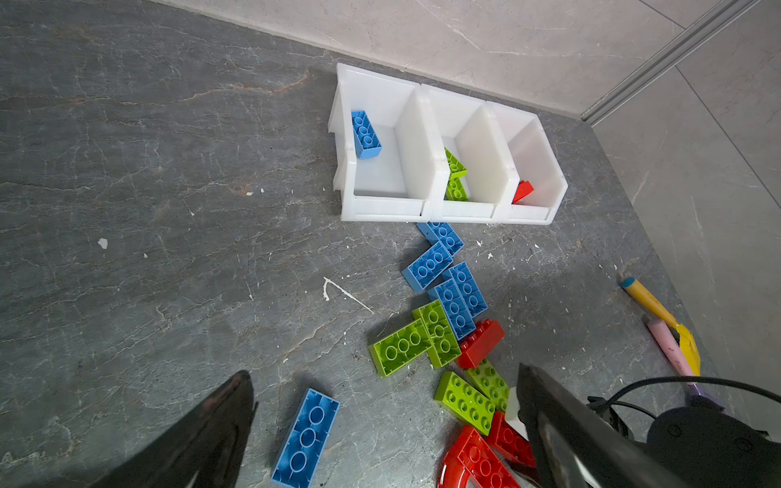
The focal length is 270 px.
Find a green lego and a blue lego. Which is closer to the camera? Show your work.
Green lego: at (459, 397), depth ≈ 30.0 cm
Blue lego: at (297, 461), depth ≈ 22.8 cm
Comparison: 22.8 < 30.0
Closer to the camera: blue lego
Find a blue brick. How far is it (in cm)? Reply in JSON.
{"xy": [446, 290], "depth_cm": 34.2}
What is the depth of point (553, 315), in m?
0.425
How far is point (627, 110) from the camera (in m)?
0.715
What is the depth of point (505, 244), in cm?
44.6
